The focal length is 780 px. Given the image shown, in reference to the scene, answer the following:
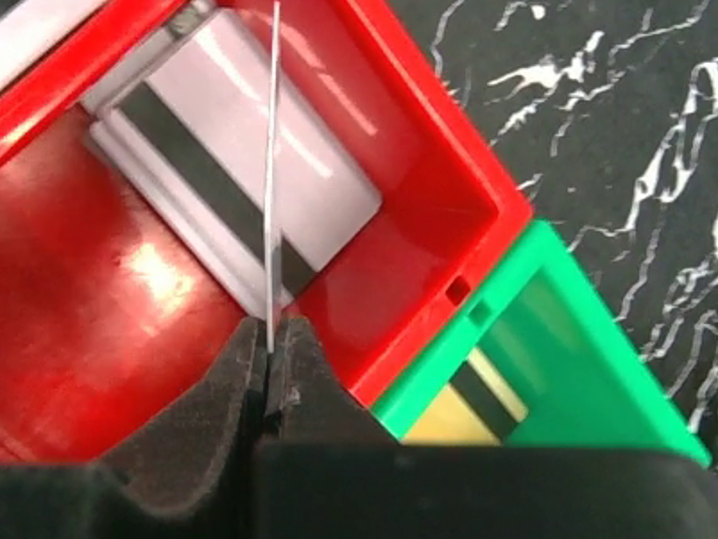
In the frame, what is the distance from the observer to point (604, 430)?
0.287 m

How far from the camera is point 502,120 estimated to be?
318mm

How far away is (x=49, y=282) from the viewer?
0.237m

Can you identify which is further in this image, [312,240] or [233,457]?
[312,240]

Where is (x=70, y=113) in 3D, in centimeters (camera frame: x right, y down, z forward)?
(-8.9, -4.8, 23.2)

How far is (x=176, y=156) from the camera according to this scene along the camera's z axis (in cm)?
23.6

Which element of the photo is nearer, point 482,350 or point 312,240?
point 312,240

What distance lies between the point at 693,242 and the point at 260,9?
0.255 meters

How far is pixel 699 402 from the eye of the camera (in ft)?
1.303

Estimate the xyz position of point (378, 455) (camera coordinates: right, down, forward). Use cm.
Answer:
(0.1, 0.8, 3.4)

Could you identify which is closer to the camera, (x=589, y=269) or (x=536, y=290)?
(x=536, y=290)

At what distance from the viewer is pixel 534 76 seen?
32.3 cm

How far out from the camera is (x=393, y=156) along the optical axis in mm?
241

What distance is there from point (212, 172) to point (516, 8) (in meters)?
0.152

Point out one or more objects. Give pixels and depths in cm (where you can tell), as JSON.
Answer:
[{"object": "grey card", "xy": [181, 126], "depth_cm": 23.5}, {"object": "thin card", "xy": [271, 126]}, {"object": "red bin", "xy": [0, 325], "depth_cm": 23.2}]

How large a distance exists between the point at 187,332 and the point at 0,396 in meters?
0.062

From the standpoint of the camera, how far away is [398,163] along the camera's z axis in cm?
24.1

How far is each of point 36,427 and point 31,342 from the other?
1.07 inches
